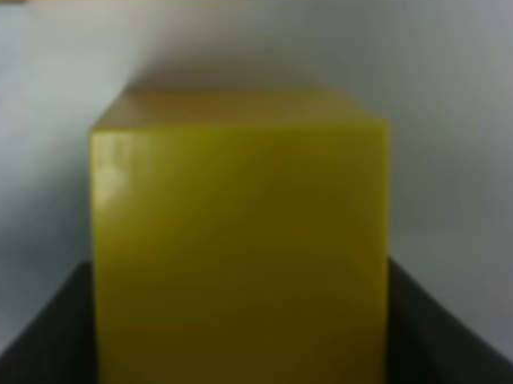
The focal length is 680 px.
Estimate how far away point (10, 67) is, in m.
0.12
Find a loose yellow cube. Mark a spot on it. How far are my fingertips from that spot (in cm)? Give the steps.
Where the fingertips would meet: at (225, 297), depth ≈ 12.0 cm
Loose yellow cube: at (240, 238), depth ≈ 9.5 cm
Forward = object depth − fingertip depth = 9.5 − 12.0 = -2.5 cm
Right of the fingertips ≈ 0.1 cm
Down from the fingertips ≈ -1.4 cm
Straight-line distance = √(forward² + right² + down²) = √((-2.5)² + 0.1² + (-1.4)²) = 2.9 cm
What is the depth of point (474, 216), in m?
0.12
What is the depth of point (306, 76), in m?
0.12
